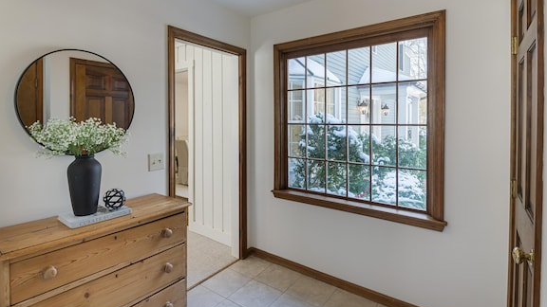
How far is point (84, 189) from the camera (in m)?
1.421
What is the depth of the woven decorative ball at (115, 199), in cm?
156.0
